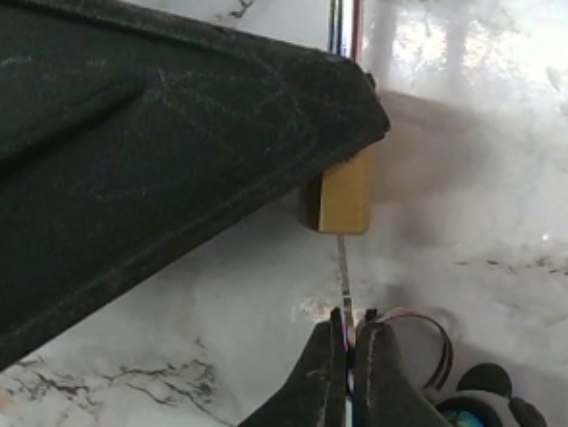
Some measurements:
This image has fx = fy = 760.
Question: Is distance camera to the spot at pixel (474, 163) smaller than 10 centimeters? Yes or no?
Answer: no

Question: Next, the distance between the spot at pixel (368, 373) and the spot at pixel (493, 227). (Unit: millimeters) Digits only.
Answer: 43

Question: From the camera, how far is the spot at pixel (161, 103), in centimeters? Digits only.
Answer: 11.2

